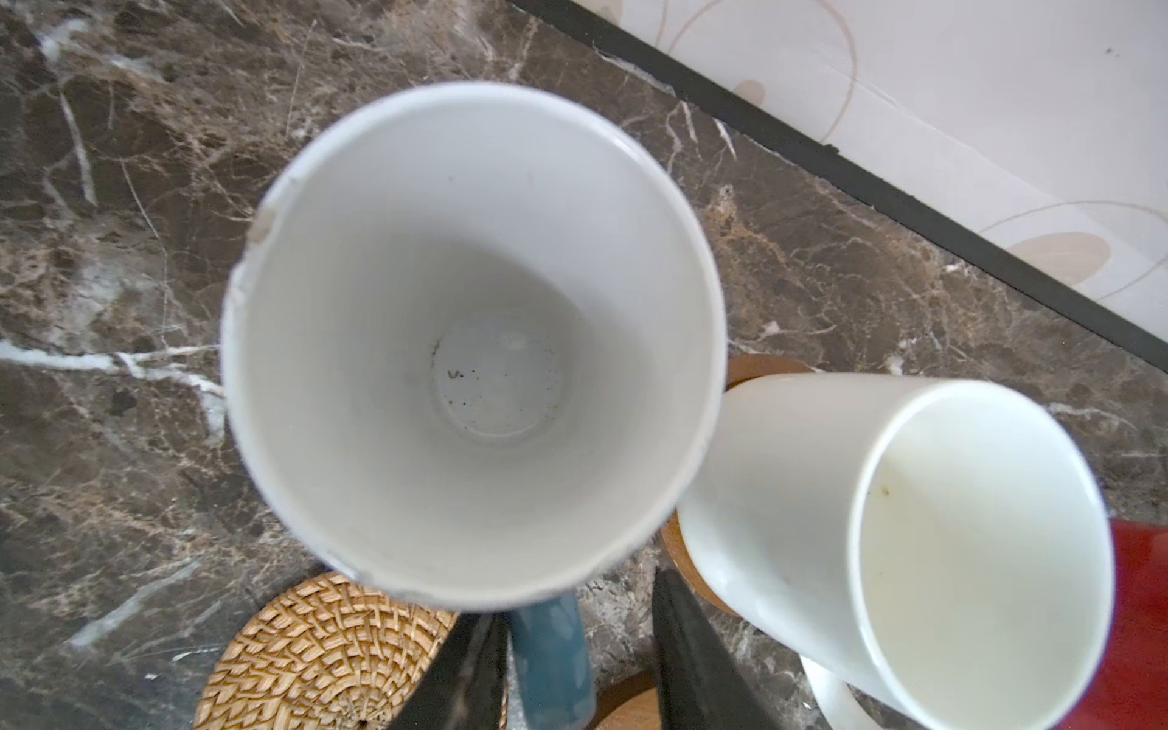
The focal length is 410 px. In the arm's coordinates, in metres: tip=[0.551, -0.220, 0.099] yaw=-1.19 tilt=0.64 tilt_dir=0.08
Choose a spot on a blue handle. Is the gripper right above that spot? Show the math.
Blue handle: pixel (553, 665)
Going straight down, the gripper lands at: (575, 602)
Offset right in the picture: about -0.007 m
Offset up in the picture: about -0.005 m
Picture right, in the arm's axes = (cos(yaw), sin(yaw)) = (cos(-1.19), sin(-1.19)) = (0.372, -0.928)
Picture up, in the arm's axes = (-sin(yaw), cos(yaw)) = (0.928, 0.372)
Move = offset right * picture right + offset up * picture up = -0.007 * (0.372, -0.928) + (-0.005) * (0.928, 0.372) = (-0.007, 0.005) m
New position = tip + move = (0.551, -0.220) + (-0.007, 0.005) = (0.544, -0.215) m
Distance to move = sqrt((-0.007)^2 + 0.005^2) = 0.009 m
Lined up (within 0.02 m)? 0.009 < 0.02, so yes
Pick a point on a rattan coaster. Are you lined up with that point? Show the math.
Rattan coaster: pixel (326, 660)
Going straight down, the gripper lands at: (575, 602)
Offset right in the picture: about -0.076 m
Offset up in the picture: about -0.041 m
Picture right, in the arm's axes = (cos(yaw), sin(yaw)) = (cos(-1.19), sin(-1.19)) = (0.372, -0.928)
Picture up, in the arm's axes = (-sin(yaw), cos(yaw)) = (0.928, 0.372)
Move = offset right * picture right + offset up * picture up = -0.076 * (0.372, -0.928) + (-0.041) * (0.928, 0.372) = (-0.066, 0.055) m
New position = tip + move = (0.551, -0.220) + (-0.066, 0.055) = (0.485, -0.165) m
Distance to move = sqrt((-0.066)^2 + 0.055^2) = 0.086 m
Lined up (within 0.02 m)? 0.086 >= 0.02, so no
